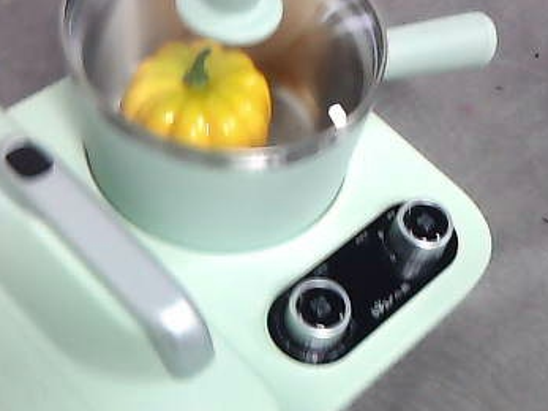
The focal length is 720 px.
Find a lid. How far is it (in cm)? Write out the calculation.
Location: (223, 40)
Opposite edges: (65, 10), (383, 70)
Apparent span = √((383 − 65)² + (70 − 10)²) = 324 px
True span ≈ 15.5 cm
Depth = focal length × true span ÷ apparent span = 720 × 15.5 ÷ 324 = 34.4 cm
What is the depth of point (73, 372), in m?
0.327
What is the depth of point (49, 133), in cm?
41.2
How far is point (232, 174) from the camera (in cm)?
33.0
